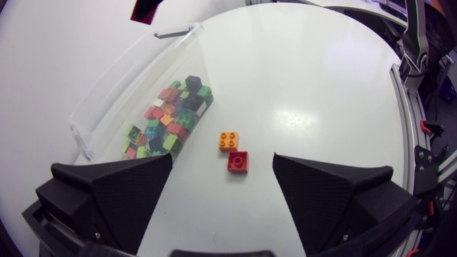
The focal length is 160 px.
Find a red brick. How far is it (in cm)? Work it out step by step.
Position in the image: (238, 162)
Edges: (237, 150), (237, 173)
Apparent size = 173 − 150 = 23 px
Actual size ≈ 3.7 cm
Depth = focal length × actual size / apparent size = 160 × 3.7 / 23 = 25.7 cm
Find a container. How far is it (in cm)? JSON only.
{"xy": [107, 93], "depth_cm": 28.6}
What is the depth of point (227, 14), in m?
0.745
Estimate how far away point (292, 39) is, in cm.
45.5
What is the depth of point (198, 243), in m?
0.202
